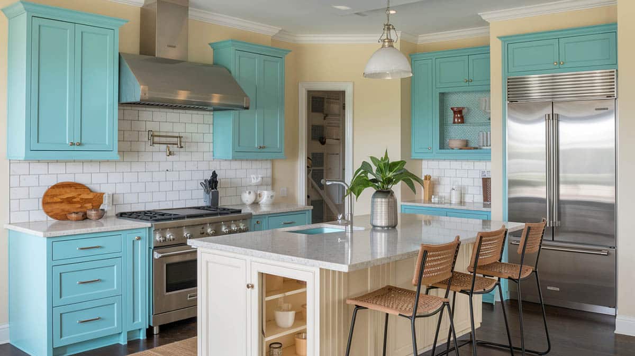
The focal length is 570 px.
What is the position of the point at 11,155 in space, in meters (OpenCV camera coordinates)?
(-2.30, -0.17, 4.30)

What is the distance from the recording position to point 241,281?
10.5 ft

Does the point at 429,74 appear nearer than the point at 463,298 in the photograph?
No

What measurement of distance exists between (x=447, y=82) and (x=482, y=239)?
343 centimetres

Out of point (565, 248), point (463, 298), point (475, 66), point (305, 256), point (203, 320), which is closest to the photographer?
point (305, 256)

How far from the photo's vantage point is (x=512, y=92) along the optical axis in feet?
18.3

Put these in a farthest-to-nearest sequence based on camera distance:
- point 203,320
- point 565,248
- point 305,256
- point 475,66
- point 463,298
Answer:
point 475,66 > point 565,248 > point 463,298 > point 203,320 > point 305,256

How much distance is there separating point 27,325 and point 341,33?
14.5ft

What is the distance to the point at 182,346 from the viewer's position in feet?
14.3

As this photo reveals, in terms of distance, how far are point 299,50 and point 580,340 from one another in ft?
14.1

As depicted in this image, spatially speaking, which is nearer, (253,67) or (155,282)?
(155,282)

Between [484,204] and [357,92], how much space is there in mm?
1980

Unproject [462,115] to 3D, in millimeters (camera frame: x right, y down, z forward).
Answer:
(1665, -718, 6570)

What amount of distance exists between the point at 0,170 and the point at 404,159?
163 inches

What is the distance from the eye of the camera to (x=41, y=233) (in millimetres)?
3945

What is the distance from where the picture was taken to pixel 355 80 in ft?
22.4

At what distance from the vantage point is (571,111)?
523 cm

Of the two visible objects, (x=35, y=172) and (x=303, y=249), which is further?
(x=35, y=172)

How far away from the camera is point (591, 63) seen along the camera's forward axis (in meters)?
5.16

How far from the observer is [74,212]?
4.59m

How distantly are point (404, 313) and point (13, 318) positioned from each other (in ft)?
10.3

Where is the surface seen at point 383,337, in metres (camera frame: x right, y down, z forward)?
(0.40, 0.96, 3.44)

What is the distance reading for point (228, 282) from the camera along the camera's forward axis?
3299mm
